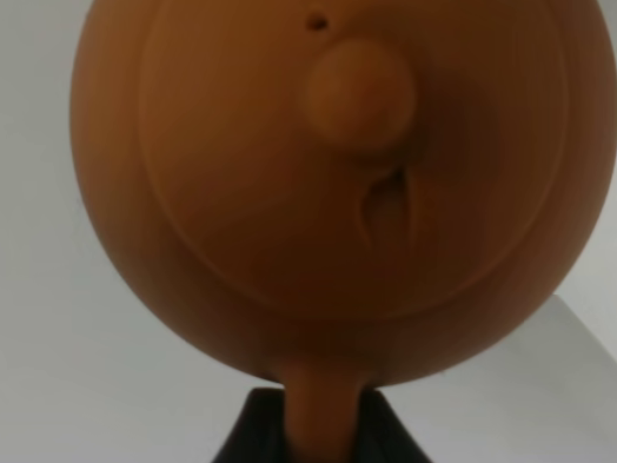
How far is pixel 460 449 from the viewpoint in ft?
1.171

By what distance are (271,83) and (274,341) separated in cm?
3.4

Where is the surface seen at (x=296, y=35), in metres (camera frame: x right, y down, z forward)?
(-0.002, -0.024, 0.088)

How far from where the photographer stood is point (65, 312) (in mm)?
323

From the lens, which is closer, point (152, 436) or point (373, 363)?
point (373, 363)

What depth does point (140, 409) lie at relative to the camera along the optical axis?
13.05 inches

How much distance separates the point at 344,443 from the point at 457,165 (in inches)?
1.55

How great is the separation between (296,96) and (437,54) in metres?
0.018

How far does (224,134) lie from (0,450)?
308mm

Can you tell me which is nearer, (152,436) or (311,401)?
(311,401)

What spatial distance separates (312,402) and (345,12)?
0.050 meters

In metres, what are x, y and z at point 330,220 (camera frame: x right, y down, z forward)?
(0.003, -0.001, 0.090)

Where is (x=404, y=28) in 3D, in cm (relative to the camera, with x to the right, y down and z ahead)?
(1.2, -2.5, 8.8)

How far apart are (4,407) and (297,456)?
284 mm

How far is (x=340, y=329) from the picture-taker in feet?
0.313

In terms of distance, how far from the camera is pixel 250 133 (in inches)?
3.48

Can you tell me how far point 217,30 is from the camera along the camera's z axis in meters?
0.089

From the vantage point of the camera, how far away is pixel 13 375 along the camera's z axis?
33.2 cm

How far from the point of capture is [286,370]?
0.098 m

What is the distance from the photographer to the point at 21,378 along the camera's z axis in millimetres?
332

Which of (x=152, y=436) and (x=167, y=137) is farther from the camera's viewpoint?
(x=152, y=436)
